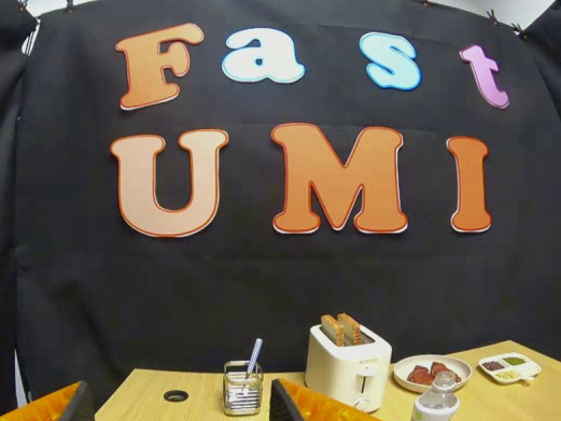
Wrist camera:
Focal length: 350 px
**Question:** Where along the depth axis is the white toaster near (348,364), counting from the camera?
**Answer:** 55.6cm

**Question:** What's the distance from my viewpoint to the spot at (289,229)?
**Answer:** 84.5cm

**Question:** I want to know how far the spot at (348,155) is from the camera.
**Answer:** 90.1cm

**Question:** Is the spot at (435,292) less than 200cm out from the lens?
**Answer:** yes

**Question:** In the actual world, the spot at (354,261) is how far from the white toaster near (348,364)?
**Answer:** 35.2cm

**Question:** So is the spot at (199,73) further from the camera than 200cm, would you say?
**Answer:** no

